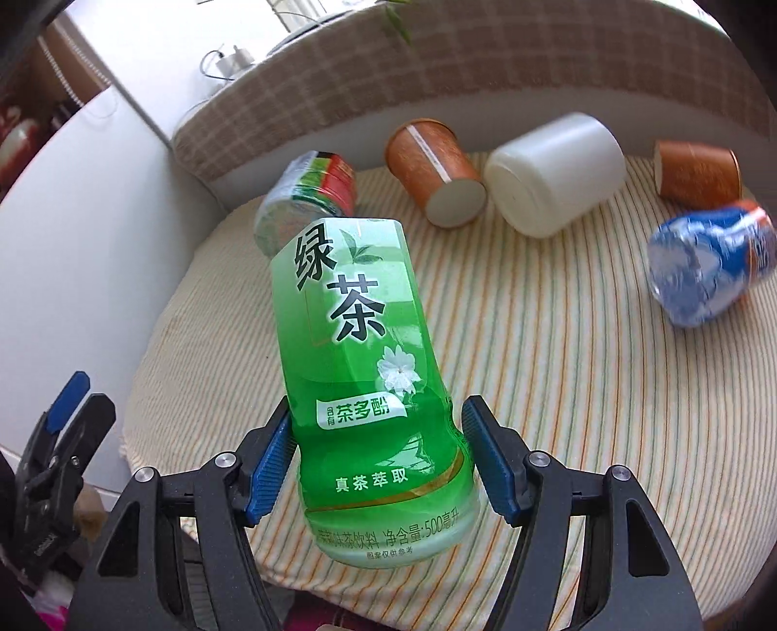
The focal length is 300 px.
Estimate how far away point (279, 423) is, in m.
0.092
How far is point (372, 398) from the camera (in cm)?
8.3
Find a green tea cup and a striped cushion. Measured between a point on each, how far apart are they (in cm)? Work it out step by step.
Green tea cup: at (364, 359), depth ≈ 8.6 cm
Striped cushion: at (534, 340), depth ≈ 15.8 cm
Difference in the image plane ≈ 9.4 cm
Depth difference = 15.8 − 8.6 = 7.2 cm
Total distance = √(difference in the image plane² + depth difference²) = √(9.4² + 7.2²) = 11.8 cm
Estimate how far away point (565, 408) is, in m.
0.133
